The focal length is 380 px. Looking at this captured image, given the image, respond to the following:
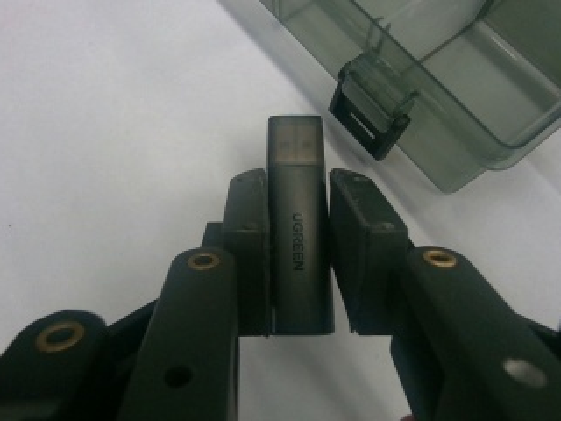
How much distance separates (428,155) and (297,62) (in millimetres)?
64

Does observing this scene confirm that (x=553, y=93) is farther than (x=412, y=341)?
Yes

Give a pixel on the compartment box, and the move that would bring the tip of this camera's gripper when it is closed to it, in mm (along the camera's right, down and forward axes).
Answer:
[514,79], offset (83, -58, 34)

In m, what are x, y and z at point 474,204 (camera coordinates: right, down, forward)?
(0.068, -0.002, 0.134)

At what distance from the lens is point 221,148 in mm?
141

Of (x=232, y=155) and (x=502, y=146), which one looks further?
(x=232, y=155)

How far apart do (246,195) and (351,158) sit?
0.197 feet

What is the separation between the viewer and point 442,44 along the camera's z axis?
150mm

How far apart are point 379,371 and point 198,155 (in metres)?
0.096

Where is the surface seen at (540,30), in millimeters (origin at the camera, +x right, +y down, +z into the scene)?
(91, -63, 135)

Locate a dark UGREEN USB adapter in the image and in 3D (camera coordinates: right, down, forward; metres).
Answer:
(298,228), at (0.005, 0.005, 0.098)

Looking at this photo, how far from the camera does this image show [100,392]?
5.7 centimetres

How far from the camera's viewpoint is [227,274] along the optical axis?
70 mm

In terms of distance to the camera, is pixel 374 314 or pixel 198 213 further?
pixel 198 213

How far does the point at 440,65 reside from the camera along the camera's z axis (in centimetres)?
14.8

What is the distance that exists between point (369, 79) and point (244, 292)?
0.239 feet

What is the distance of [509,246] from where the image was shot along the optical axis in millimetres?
130

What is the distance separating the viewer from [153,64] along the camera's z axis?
15.1 centimetres

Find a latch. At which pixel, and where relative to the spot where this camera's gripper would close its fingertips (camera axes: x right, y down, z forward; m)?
(370, 100), offset (0.021, -0.042, 0.004)

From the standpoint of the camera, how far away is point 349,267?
8.4 centimetres
